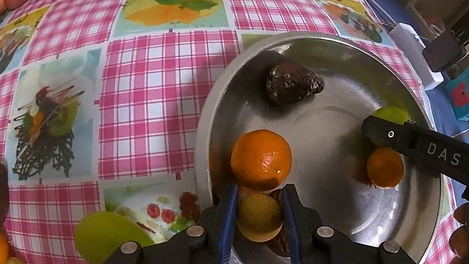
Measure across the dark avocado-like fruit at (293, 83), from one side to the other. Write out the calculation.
Actual span ≈ 3.4 cm
Edges: (283, 61), (301, 100)
Apparent span = sqrt((301 - 283)^2 + (100 - 61)^2) = 43 px
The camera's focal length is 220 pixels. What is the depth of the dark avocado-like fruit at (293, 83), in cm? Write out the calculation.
Distance = focal length * actual span / apparent span = 220 * 3.4 / 43 = 17.4 cm
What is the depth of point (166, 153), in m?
0.149
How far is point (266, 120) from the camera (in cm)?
17.6
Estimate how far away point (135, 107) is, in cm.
15.3
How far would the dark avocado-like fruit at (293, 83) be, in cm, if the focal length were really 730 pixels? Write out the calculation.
Distance = focal length * actual span / apparent span = 730 * 3.4 / 43 = 57.7 cm
